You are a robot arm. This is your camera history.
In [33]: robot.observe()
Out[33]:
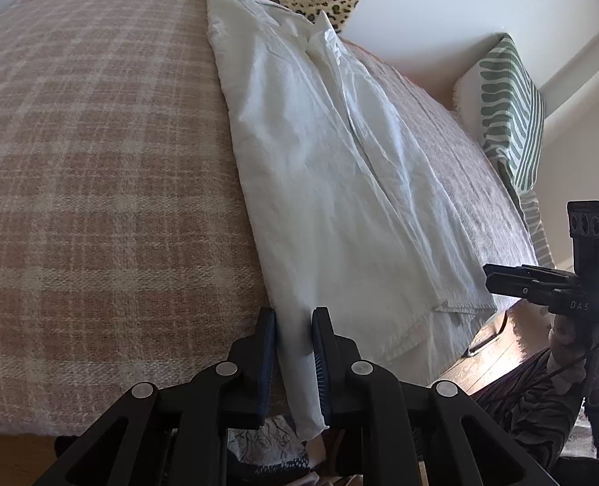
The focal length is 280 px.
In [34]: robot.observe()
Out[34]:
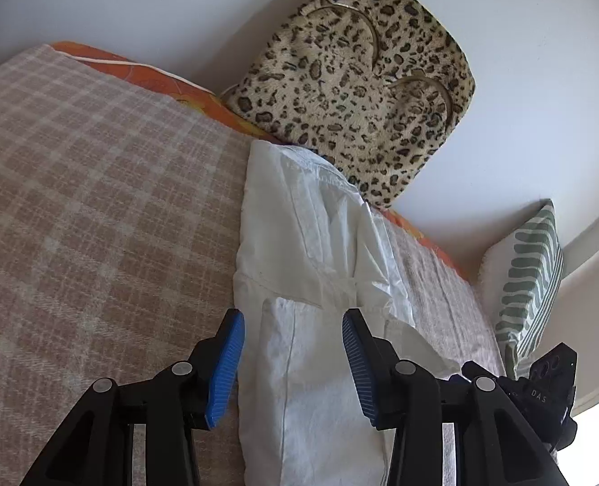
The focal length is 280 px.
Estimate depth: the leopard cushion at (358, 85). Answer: 39.5 centimeters.
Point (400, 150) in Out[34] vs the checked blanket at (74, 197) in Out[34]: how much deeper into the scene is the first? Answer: 30.7 centimeters.
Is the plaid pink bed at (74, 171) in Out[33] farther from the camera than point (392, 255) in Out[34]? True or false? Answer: False.
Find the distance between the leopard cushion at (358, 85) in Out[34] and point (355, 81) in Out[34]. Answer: 1.0 centimeters.
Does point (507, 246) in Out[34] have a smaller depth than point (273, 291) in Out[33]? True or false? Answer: False.
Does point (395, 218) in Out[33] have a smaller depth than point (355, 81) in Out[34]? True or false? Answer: True.
